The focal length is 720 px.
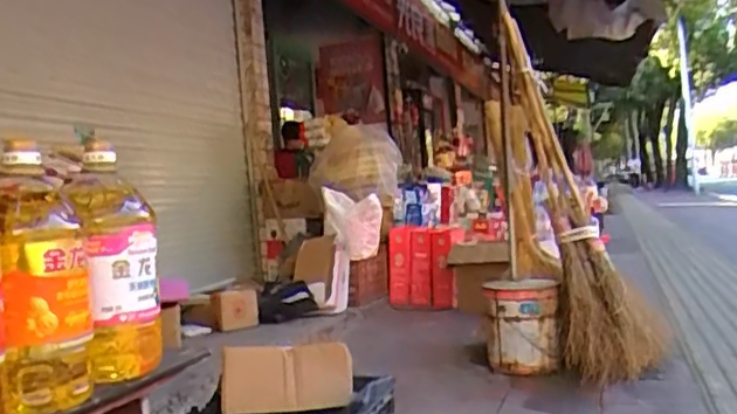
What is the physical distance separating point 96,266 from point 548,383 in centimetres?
188.9

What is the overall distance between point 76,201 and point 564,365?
6.361 ft

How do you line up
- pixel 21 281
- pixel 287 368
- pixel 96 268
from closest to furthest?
pixel 21 281 < pixel 96 268 < pixel 287 368

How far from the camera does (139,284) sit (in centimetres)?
108.8

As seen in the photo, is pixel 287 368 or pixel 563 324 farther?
pixel 563 324

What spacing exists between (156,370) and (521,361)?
1844 mm

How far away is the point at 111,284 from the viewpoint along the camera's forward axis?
3.493 ft

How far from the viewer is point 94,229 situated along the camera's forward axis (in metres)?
1.08

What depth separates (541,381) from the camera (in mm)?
2568

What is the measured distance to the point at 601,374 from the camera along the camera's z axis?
2480mm

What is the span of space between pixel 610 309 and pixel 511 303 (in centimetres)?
35.1

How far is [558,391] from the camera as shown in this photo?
8.054ft

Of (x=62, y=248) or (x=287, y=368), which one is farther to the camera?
(x=287, y=368)

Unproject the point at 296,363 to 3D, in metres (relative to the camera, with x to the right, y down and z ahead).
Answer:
(-0.148, 0.321, 1.486)

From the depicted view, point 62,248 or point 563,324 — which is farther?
point 563,324

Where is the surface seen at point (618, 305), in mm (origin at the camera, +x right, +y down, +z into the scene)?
(842, 333, 2438)

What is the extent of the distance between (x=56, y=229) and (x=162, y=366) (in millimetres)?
315

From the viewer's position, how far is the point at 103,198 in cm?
110.7

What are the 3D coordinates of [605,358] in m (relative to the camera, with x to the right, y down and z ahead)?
(0.806, 0.515, 2.459)

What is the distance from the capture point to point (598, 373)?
2.49 meters

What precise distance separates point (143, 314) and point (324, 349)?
519 millimetres

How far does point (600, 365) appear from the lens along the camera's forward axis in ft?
8.12

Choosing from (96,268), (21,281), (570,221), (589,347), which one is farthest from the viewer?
(570,221)
